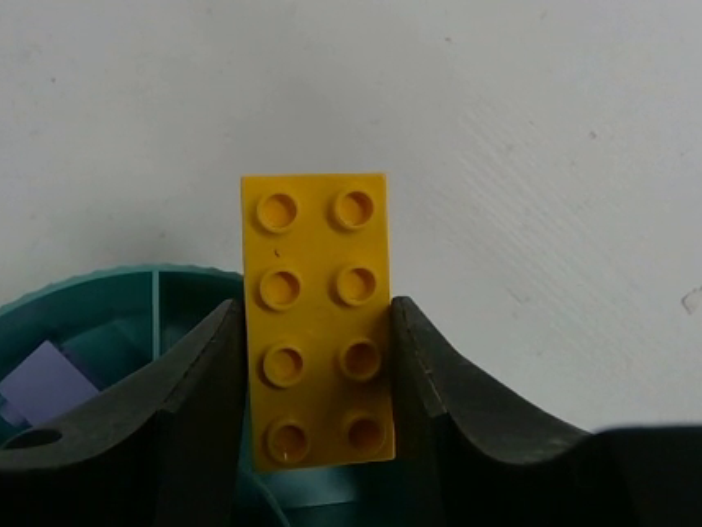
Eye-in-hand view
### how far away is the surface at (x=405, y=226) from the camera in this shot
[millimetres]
287

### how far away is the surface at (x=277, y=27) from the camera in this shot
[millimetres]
294

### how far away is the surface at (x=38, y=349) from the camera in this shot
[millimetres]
184

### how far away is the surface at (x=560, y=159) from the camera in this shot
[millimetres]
314

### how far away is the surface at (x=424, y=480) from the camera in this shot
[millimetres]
87

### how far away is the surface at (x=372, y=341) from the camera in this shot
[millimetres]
137

